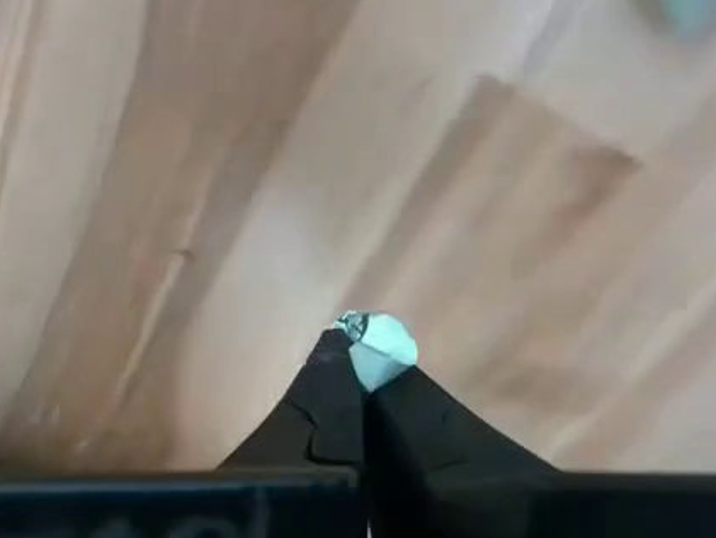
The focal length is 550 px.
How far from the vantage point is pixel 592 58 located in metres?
0.137

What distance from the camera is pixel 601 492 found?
0.119 feet

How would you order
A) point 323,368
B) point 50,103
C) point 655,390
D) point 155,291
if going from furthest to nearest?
point 655,390
point 155,291
point 50,103
point 323,368

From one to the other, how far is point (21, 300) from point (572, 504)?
0.168 metres

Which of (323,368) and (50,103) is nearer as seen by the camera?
(323,368)

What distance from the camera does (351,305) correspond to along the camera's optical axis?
16.5cm

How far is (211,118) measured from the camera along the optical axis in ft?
0.451

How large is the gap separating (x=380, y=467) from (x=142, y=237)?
0.339 ft

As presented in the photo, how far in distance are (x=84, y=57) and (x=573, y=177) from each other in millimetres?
129

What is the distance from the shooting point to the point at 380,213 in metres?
0.152

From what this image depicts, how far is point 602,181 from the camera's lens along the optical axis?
152 mm

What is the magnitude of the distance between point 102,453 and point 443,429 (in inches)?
6.31

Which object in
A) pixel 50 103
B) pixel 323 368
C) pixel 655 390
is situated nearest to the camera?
pixel 323 368

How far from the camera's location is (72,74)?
0.427ft

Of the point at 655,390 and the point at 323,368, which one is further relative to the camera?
the point at 655,390

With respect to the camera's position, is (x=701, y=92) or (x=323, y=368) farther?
(x=701, y=92)

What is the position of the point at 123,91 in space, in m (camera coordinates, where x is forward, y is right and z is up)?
(0.133, -0.059, 0.045)

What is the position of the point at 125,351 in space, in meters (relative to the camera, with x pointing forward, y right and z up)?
(0.168, -0.074, -0.026)

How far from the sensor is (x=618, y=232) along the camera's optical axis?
0.160 m

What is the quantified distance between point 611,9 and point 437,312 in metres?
0.089

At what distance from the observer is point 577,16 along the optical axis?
5.23 inches

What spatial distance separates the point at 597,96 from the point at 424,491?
0.118 meters

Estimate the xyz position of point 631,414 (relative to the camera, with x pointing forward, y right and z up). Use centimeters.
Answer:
(19.1, 9.1, -4.8)
